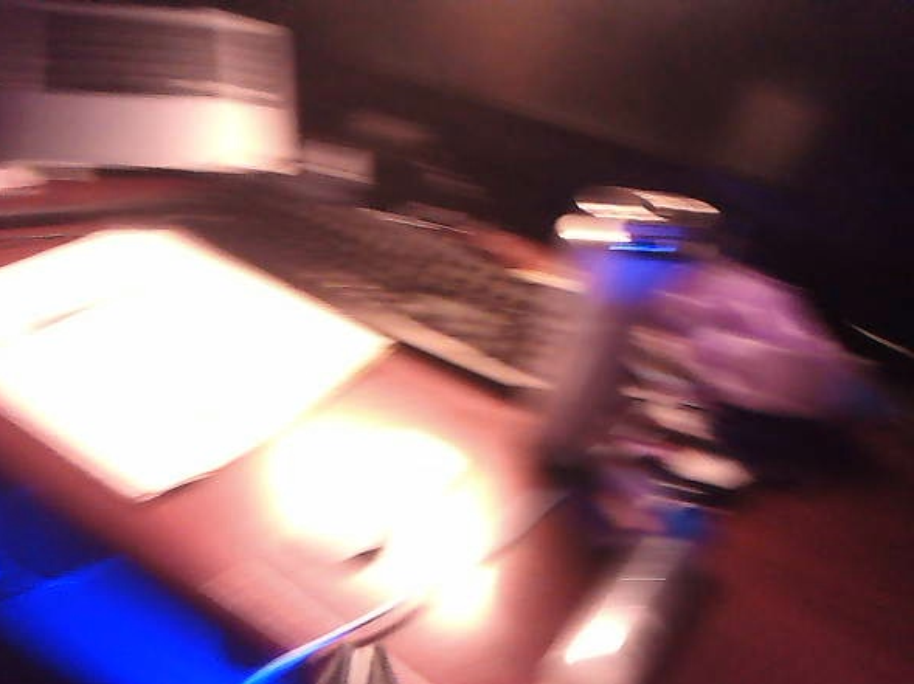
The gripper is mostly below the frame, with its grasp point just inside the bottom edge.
Along the gripper's pointing direction, the flask at pixel x=604, y=334 lies ahead of the fingertips by 351 mm.
Laterally, the flask at pixel x=604, y=334 lies away from the gripper tips by 119 mm to the right.
